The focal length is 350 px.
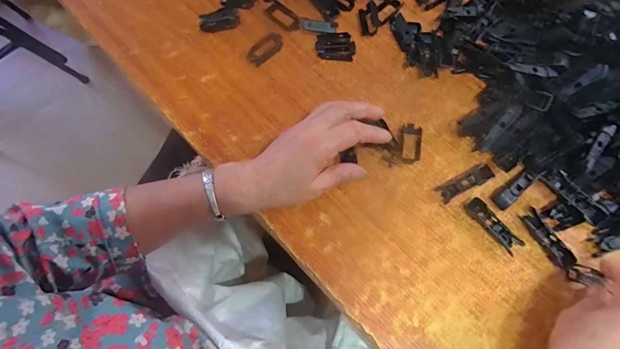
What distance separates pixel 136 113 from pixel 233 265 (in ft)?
3.372

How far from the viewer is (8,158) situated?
1.123 metres

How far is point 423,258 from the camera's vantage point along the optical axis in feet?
1.211

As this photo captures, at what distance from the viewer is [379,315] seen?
0.346 meters

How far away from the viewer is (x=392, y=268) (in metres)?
0.364

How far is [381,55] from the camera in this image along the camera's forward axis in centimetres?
45.6

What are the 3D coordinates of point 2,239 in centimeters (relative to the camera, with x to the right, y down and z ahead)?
(-24.3, 5.2, 27.1)

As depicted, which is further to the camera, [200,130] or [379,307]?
[200,130]

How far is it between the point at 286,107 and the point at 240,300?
24.9 centimetres

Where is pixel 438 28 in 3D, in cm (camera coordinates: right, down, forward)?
(17.3, -19.6, 46.7)

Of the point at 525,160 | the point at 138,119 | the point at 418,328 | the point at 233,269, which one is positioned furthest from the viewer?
the point at 138,119

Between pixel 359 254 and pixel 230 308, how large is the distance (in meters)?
0.179

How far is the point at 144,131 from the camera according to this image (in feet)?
4.406

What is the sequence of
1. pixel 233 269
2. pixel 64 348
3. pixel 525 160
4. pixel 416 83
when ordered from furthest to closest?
pixel 233 269, pixel 416 83, pixel 525 160, pixel 64 348

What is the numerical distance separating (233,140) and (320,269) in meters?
0.180

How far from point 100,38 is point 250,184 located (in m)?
0.310

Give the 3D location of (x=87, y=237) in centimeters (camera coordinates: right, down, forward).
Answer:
(-19.6, 5.5, 30.4)

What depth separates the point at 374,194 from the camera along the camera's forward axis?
394 millimetres

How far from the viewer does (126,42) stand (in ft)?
1.494

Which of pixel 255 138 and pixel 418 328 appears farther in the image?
pixel 255 138

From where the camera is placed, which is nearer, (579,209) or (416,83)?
(579,209)

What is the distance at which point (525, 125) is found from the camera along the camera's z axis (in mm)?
387

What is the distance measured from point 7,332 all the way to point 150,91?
30.2 cm
